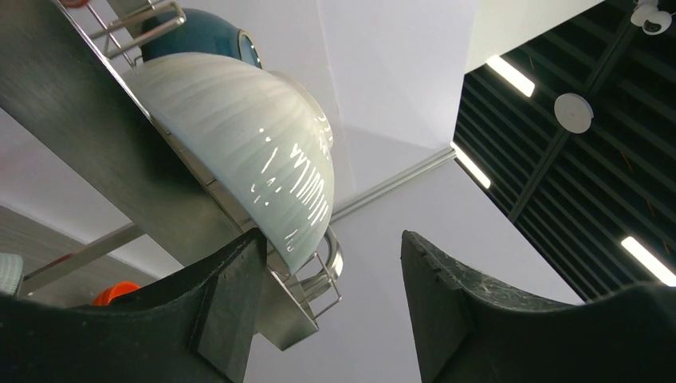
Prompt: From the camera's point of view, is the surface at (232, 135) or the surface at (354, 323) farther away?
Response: the surface at (354, 323)

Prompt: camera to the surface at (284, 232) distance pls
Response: 132 mm

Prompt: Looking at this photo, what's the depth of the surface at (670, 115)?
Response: 1525 mm

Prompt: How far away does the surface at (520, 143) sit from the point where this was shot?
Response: 2452 mm

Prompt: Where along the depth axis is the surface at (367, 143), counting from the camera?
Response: 890 mm

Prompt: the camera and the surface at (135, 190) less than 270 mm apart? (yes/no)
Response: yes

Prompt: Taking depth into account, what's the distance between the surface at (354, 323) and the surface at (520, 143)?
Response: 2117 mm

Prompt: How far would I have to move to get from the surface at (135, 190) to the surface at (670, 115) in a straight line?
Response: 2127 mm

